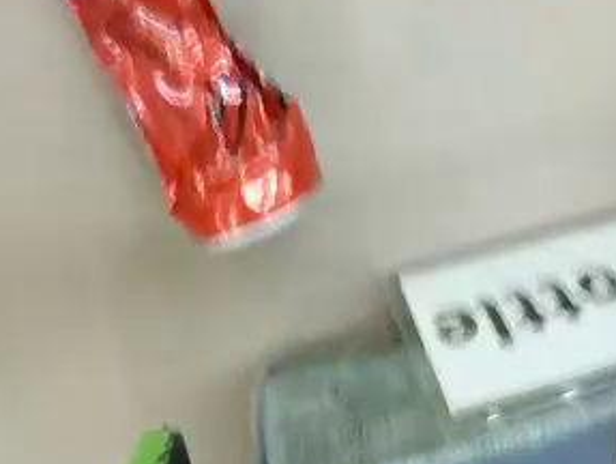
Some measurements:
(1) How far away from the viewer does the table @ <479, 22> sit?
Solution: The camera is 0.289 meters from the table @ <479, 22>.
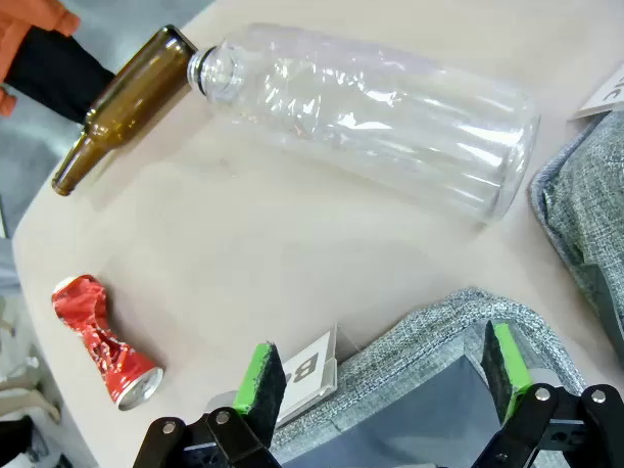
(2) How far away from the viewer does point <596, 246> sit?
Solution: The camera is 0.153 meters from point <596, 246>.
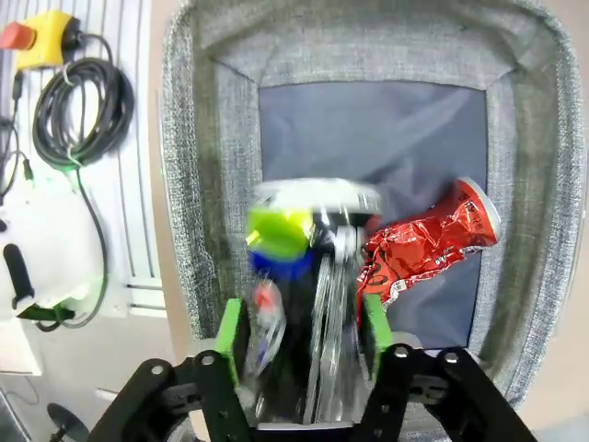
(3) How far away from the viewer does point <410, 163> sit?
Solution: The camera is 0.217 meters from point <410, 163>.
